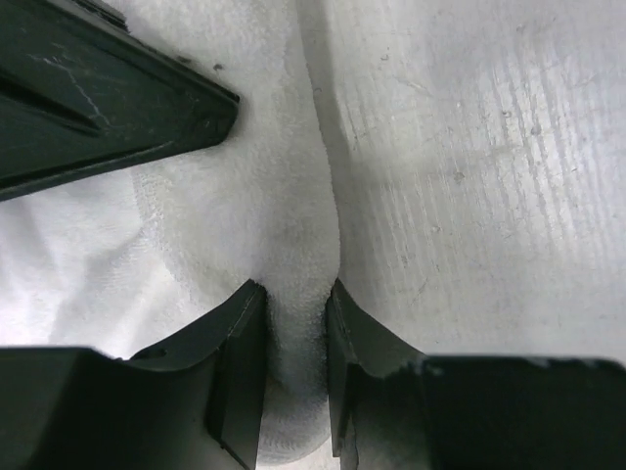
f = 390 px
the spot at (127, 119) or the towel @ (235, 196) nearer to camera

The spot at (127, 119) sits closer.

the spot at (461, 32) further from lens than the spot at (27, 75)

Yep

For this image, determine the depth of the spot at (143, 258).

I'd estimate 179 mm.

How far is the spot at (359, 172) from where the picture was taken?

Roughly 145 mm from the viewpoint.

The spot at (516, 286) — depth?

It's 142 mm away.

